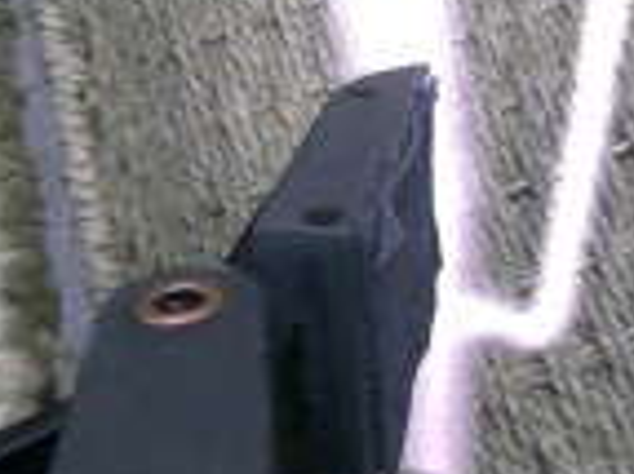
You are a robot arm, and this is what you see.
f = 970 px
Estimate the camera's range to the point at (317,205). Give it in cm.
The estimated depth of the point at (317,205) from the camera is 8.4 centimeters.

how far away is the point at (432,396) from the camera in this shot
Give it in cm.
The depth of the point at (432,396) is 22.3 centimeters.

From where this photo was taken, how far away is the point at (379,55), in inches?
The range from the camera to the point at (379,55) is 10.0 inches.

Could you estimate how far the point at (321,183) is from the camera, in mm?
In camera coordinates, the point at (321,183) has a depth of 88 millimeters.

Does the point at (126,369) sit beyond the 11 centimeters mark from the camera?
No

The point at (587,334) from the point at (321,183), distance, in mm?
The vector from the point at (587,334) to the point at (321,183) has a length of 147 millimeters.

